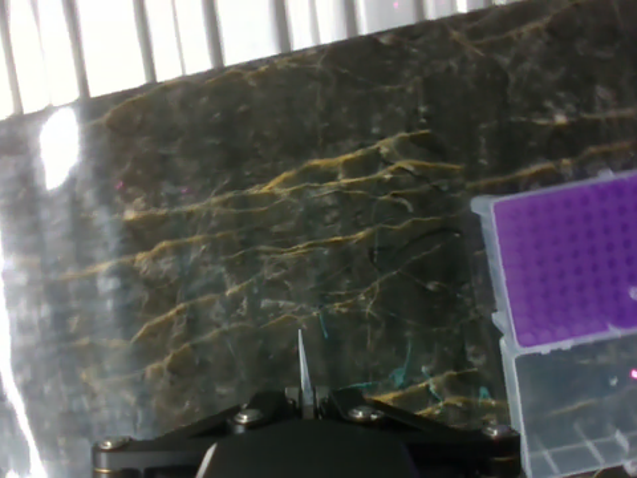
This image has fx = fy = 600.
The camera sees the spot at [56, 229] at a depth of 36 cm.
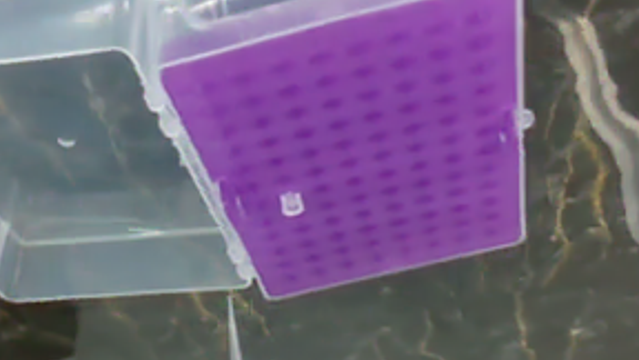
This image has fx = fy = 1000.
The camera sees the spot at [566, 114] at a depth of 34 cm.
